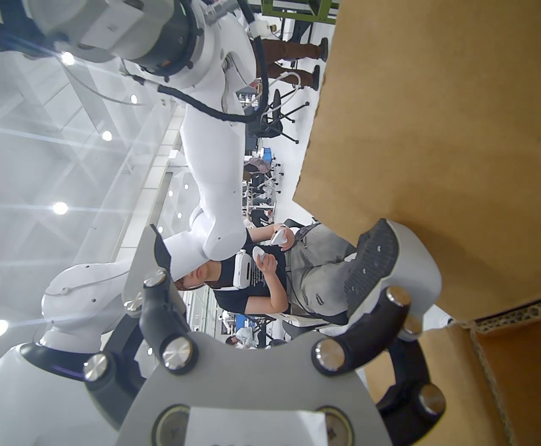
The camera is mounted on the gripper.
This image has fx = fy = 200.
**Question:** How far does the camera sit from the spot at pixel (175, 139)? No need to be exact.
**Answer:** 5.8 meters

**Question:** Do you think the spot at pixel (284, 175) or the spot at pixel (226, 55) is closer to the camera?
**Answer:** The spot at pixel (226, 55)

**Question:** Find the distance between the spot at pixel (226, 55) and the spot at pixel (201, 131). No need to be exact.
**Answer:** 0.1 meters

**Question:** i need the depth for the spot at pixel (295, 121)
No need to be exact.
**Answer:** 2.9 meters

**Question:** Depth to the spot at pixel (241, 304), please. No need to be exact.
**Answer:** 0.9 meters

**Question:** What's the distance from my viewpoint to the spot at pixel (302, 117)? No need to be exact.
**Answer:** 2.7 meters

